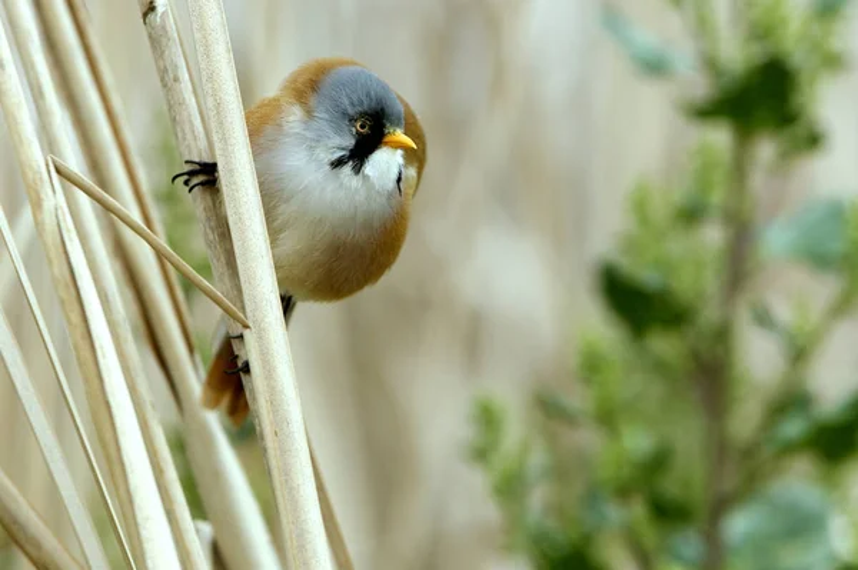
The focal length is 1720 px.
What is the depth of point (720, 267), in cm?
70.2
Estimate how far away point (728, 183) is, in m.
0.679
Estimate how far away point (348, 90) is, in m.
0.548
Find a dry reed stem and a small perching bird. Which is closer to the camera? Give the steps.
Dry reed stem: at (148, 237), depth: about 44.3 cm
Small perching bird: at (323, 192), depth: about 54.8 cm
Compare the depths: 44.3 < 54.8
Closer to the camera: dry reed stem
